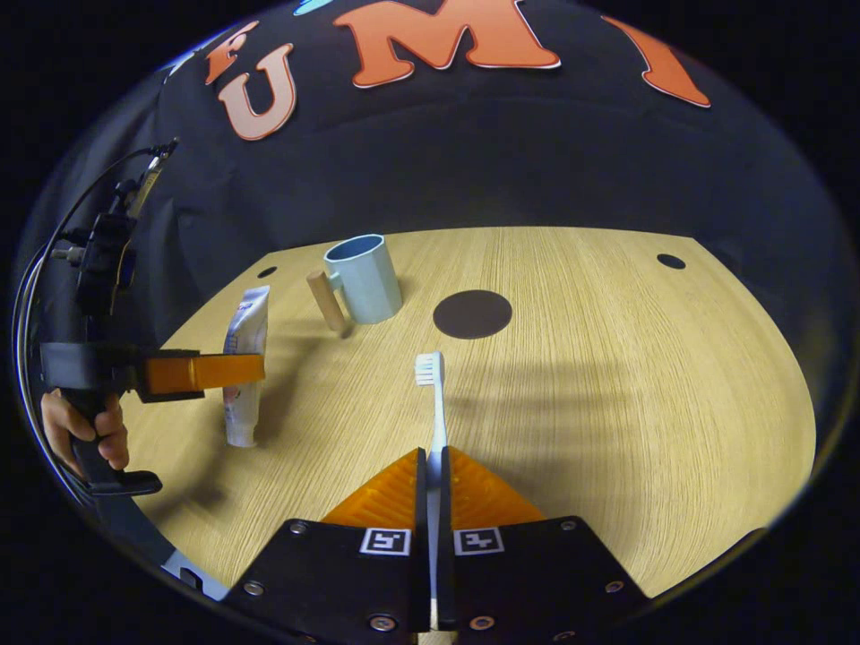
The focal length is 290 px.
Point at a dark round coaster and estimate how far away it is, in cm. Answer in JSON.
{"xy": [472, 314], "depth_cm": 33.0}
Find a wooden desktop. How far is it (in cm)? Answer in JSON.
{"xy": [614, 376], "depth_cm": 22.3}
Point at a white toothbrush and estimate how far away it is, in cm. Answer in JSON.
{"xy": [434, 376], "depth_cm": 17.1}
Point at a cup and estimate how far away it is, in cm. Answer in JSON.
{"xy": [365, 278], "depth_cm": 31.1}
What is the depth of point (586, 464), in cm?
16.9
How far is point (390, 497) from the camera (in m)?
0.10
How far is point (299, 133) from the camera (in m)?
0.41
